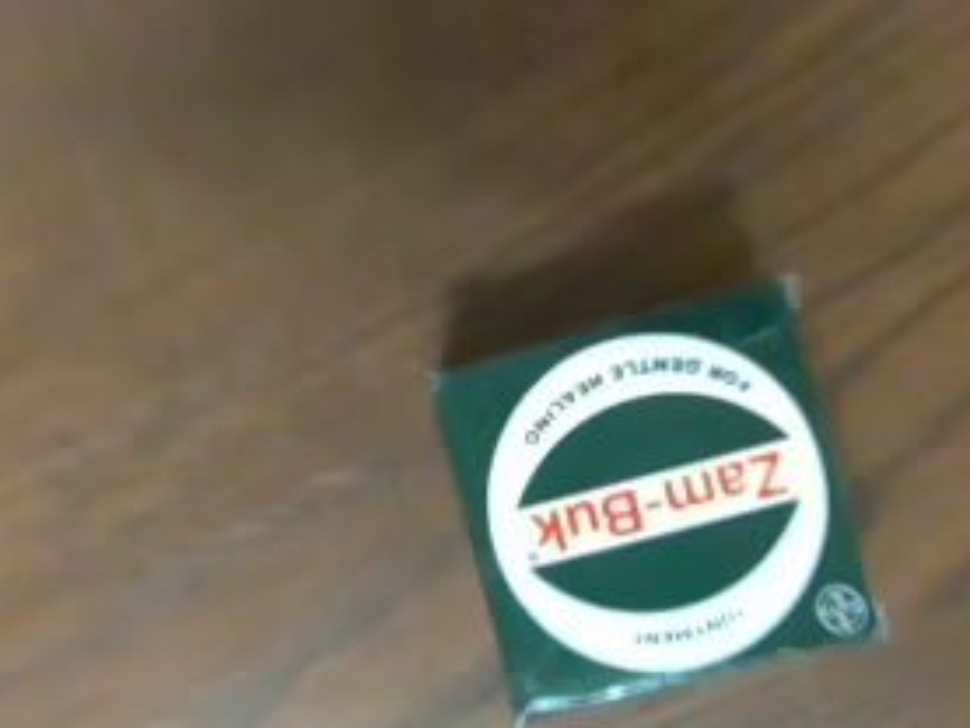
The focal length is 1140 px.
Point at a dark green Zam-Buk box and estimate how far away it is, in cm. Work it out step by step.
Position in the image: (635, 435)
Edges: (477, 550), (833, 458)
Apparent size = sqrt((833 - 477)^2 + (550 - 458)^2) = 368 px
Actual size ≈ 6.0 cm
Distance from the camera = focal length * actual size / apparent size = 1140 * 6.0 / 368 = 18.6 cm
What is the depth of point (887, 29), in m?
0.21
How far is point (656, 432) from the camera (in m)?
0.19
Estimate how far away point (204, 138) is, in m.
0.22
